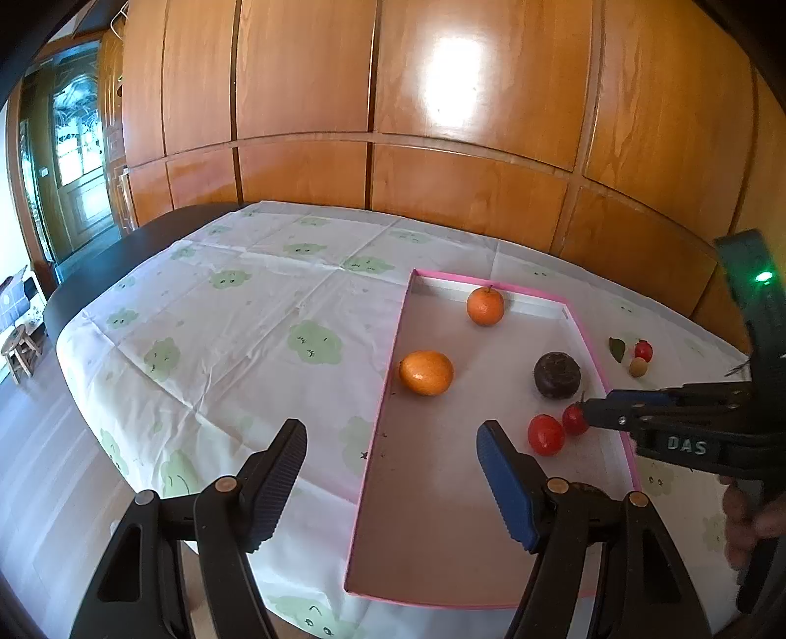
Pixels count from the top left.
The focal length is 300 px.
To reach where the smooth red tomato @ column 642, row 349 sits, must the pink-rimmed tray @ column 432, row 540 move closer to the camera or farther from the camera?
farther

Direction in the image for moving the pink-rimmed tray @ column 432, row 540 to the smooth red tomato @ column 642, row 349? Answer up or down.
up

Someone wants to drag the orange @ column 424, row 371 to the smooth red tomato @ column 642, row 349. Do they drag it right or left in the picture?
right

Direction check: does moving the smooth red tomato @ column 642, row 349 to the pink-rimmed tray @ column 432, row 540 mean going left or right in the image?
left

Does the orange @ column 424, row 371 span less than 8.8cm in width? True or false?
true

